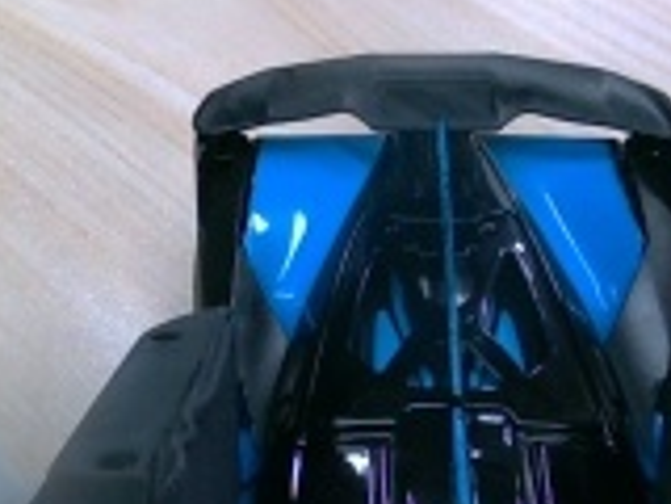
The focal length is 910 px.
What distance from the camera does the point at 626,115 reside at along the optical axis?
0.126 meters

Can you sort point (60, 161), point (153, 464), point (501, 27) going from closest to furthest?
point (153, 464), point (60, 161), point (501, 27)

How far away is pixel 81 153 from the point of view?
17.3 cm

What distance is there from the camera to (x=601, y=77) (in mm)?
130

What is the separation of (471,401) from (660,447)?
0.020 m

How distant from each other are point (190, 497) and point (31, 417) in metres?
0.074

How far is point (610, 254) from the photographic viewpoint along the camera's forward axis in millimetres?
114

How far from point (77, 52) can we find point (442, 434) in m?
0.129

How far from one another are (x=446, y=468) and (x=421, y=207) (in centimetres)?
4.1

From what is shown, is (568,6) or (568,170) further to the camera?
(568,6)

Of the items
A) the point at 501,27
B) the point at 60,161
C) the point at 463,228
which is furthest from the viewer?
the point at 501,27

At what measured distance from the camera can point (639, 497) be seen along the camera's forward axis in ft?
0.278

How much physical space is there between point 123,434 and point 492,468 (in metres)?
0.042

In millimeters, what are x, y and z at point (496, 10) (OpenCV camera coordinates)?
(34, -51, 196)

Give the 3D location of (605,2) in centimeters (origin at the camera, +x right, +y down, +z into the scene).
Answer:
(5.8, -5.3, 19.7)

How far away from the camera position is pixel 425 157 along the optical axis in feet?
0.421

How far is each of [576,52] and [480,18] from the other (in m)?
0.022

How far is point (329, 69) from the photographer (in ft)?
0.446

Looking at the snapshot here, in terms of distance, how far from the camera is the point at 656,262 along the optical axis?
10.8 centimetres

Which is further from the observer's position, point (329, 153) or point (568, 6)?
point (568, 6)

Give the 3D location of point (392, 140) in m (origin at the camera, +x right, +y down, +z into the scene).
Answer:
(0.008, -0.016, 0.132)

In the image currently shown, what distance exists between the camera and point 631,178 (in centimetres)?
12.4

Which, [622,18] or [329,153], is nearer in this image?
[329,153]
